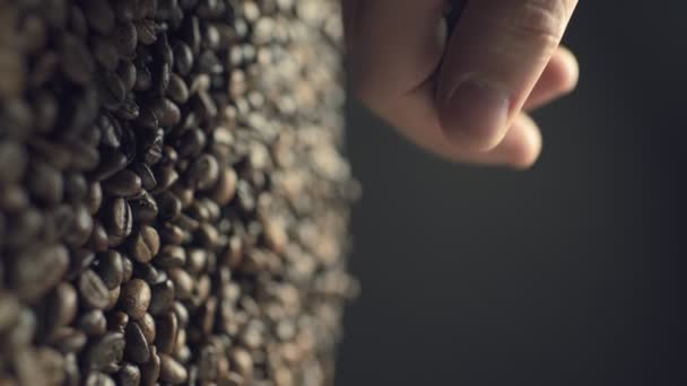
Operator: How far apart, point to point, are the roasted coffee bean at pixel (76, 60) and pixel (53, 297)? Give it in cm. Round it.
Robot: 4 cm
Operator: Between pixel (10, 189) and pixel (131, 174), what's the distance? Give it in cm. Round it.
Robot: 4 cm
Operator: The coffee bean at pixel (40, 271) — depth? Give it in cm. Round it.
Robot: 21 cm
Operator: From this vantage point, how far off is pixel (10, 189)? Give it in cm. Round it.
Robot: 20 cm
